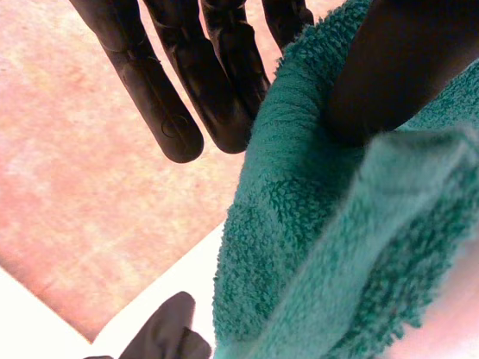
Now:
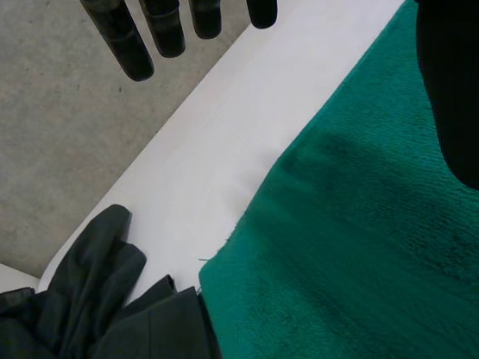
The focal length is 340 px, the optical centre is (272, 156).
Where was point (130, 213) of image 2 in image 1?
[195, 302]
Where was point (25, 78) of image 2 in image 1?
[130, 168]
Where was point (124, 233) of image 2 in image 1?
[190, 320]
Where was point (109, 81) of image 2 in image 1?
[190, 178]
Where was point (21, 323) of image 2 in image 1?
out of view
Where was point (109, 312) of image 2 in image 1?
out of view
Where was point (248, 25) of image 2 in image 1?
hidden
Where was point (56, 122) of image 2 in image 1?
[142, 205]
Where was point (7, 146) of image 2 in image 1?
[100, 220]
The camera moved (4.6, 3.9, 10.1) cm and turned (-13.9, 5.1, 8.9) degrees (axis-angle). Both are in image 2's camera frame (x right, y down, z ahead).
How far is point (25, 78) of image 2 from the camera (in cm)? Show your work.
Same point in image 1: (130, 168)
Lens distortion: small
Corrected for the turn = (130, 168) rotated by (13.9, -5.1, -8.9) degrees = (88, 109)
Disparity in x = 88 - 25 = 63 px
Pixels from centre = 88 - 272 = -184 px
Depth = (focal length × move right - pixels from centre × move ahead) / disparity = (340 × 4.6 - (-184) × 10.1) / 63 = (1564 - (-1858.4)) / 63 = 3422.4 / 63 = 54.3 cm
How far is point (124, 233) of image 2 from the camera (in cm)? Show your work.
Same point in image 1: (190, 320)
Lens distortion: small
Corrected for the turn = (190, 320) rotated by (13.9, -5.1, -8.9) degrees = (184, 242)
Disparity in x = 184 - 124 = 60 px
Pixels from centre = 184 - 272 = -88 px
Depth = (focal length × move right - pixels from centre × move ahead) / disparity = (340 × 4.6 - (-88) × 10.1) / 60 = (1564 - (-888.8)) / 60 = 2452.8 / 60 = 40.9 cm
